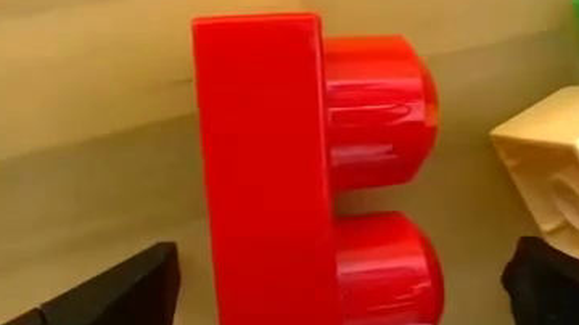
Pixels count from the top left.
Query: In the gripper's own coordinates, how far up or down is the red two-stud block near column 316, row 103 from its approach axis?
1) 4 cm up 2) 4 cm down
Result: 1)
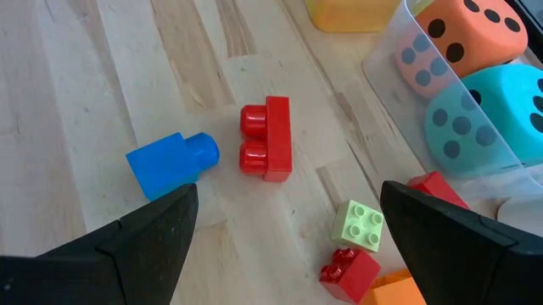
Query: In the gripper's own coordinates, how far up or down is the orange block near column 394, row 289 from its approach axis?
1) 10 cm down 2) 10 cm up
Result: 1)
